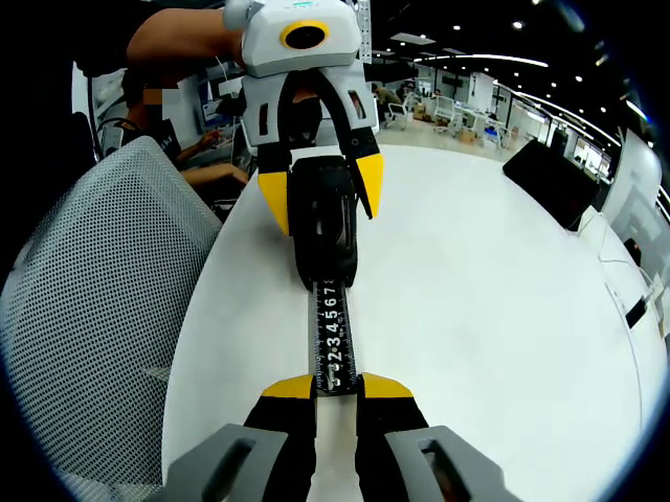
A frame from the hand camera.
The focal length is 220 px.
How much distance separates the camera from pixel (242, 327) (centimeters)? 15.3 cm
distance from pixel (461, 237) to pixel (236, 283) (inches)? 9.2 in
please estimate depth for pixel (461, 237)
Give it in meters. 0.216 m
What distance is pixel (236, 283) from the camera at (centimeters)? 18.2 cm
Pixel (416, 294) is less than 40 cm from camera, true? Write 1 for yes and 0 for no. 1
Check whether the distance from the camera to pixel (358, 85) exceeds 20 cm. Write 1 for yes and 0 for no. 0
